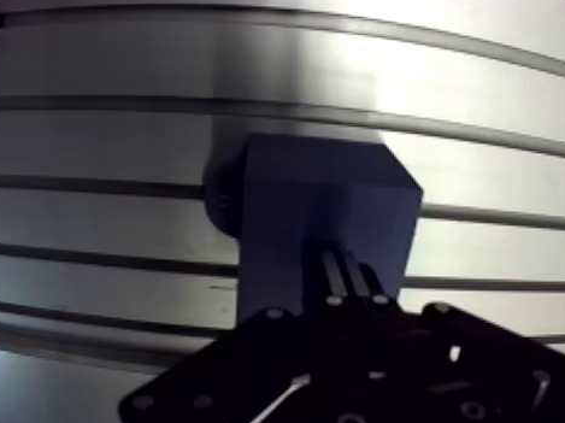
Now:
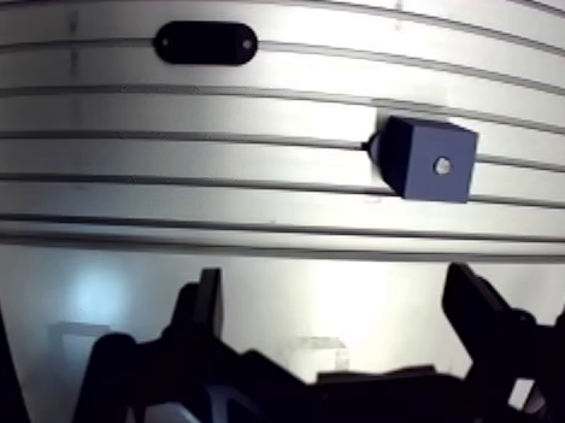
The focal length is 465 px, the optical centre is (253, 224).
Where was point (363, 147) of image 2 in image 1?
[196, 194]
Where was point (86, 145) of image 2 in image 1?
out of view
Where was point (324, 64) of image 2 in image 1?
[107, 39]
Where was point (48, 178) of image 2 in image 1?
out of view
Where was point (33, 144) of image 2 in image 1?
out of view
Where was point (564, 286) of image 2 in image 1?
out of view
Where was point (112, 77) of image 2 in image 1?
out of view
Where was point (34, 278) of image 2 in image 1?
out of view
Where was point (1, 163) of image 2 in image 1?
out of view
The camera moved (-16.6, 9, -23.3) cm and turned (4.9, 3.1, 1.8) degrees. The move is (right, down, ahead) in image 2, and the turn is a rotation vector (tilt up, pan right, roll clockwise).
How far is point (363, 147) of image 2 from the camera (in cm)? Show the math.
Match in image 1: (196, 194)
Lens distortion: small
Corrected for the turn = (196, 194) rotated by (-4.9, -3.1, -1.8) degrees = (170, 236)
Parallax in x = 170 - 363 = -193 px
Pixels from centre = 170 - 253 = -83 px
Depth = (focal length * move right - pixels from centre * move ahead) / parallax = (465 * (-16.6) - (-83) * (-23.3)) / (-193) = (-7719 - 1933.9) / (-193) = -9652.9 / (-193) = 50.0 cm
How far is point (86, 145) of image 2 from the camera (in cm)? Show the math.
Match in image 1: out of view, so can't triangulate
Estimated depth ≈ 47.9 cm
